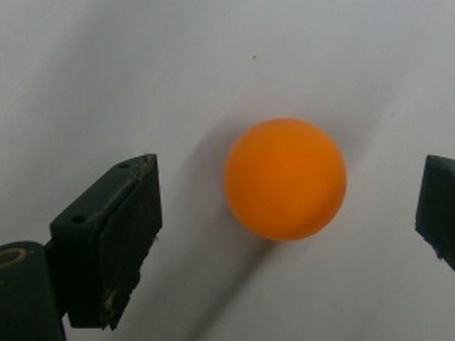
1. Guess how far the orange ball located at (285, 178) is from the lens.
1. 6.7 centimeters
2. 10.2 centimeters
2
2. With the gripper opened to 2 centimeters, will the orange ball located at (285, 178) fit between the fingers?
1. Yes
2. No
2
